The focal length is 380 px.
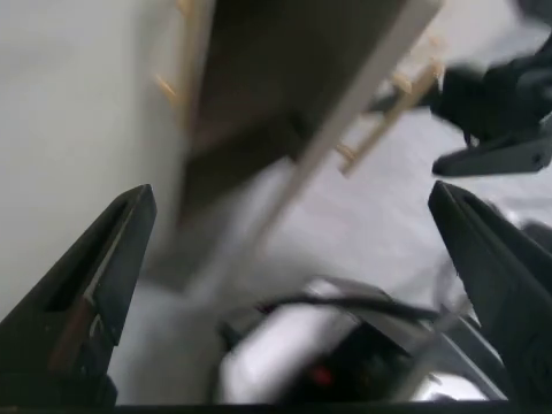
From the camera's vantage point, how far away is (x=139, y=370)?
0.752m

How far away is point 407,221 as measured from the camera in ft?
3.769

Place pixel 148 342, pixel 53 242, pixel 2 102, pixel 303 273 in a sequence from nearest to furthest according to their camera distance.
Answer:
pixel 2 102 < pixel 53 242 < pixel 148 342 < pixel 303 273

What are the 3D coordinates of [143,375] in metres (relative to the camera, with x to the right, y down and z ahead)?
(-0.272, 0.345, 0.749)

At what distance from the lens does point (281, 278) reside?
3.120 feet

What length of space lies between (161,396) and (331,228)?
603 mm

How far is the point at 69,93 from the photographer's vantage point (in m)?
0.254

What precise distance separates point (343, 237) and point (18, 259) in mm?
823

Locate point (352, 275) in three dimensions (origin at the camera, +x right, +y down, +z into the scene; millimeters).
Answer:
(206, 184, 1011)

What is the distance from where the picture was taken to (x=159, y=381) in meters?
0.755

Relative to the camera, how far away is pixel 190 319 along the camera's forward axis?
0.833 m

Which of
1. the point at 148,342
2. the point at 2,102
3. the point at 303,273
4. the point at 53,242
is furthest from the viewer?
the point at 303,273

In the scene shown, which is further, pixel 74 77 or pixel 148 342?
pixel 148 342

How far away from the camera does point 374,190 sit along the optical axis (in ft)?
3.817

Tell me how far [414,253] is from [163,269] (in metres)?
0.721

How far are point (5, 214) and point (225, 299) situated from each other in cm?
61.2

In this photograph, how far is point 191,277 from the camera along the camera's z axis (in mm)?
877

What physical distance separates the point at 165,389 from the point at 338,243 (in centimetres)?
57.2

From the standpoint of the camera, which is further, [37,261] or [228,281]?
[228,281]

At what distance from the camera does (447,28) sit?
820 millimetres

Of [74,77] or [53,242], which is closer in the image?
[74,77]

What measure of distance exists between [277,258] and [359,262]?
0.241m

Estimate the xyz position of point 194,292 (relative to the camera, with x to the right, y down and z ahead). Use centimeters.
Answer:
(-18.9, 19.9, 86.3)
